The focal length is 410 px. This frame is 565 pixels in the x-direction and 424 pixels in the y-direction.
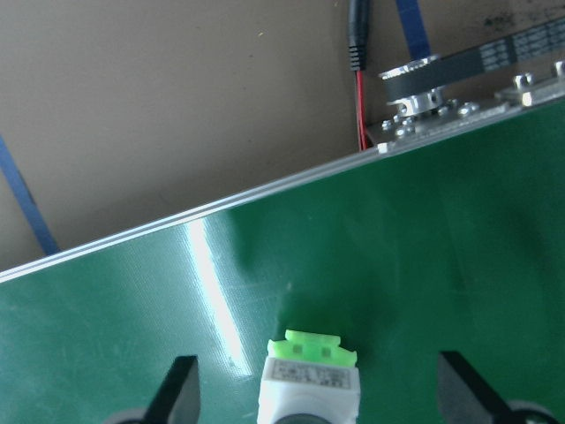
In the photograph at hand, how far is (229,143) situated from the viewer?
22.1cm

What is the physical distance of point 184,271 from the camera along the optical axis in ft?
0.582

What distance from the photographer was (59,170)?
8.98 inches

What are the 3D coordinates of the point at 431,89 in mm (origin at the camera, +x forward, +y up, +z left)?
(162, 48, -58)

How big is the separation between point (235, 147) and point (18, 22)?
0.420 feet

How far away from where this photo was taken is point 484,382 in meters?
0.122

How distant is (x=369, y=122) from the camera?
0.709 ft

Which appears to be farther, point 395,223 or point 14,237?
point 14,237

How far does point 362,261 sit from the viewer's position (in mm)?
174

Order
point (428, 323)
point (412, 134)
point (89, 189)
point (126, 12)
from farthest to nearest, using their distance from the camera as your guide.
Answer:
point (89, 189) > point (126, 12) > point (428, 323) > point (412, 134)

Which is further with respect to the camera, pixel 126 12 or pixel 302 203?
pixel 126 12

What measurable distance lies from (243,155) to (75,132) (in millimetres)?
92

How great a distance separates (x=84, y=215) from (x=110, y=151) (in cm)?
4.2

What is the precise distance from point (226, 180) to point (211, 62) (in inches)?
2.45

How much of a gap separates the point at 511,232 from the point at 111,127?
0.663 ft

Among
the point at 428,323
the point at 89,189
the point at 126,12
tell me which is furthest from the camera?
the point at 89,189

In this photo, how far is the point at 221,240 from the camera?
0.173 meters

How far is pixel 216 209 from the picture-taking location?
16.9 cm

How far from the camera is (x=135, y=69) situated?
0.213 meters

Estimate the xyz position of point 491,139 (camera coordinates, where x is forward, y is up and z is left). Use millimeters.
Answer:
(157, 28, -79)

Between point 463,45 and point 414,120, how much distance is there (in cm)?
6.8

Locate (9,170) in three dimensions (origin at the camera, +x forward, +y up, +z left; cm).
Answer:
(23.1, 2.4, 15.7)

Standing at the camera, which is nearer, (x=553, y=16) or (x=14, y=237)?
(x=553, y=16)
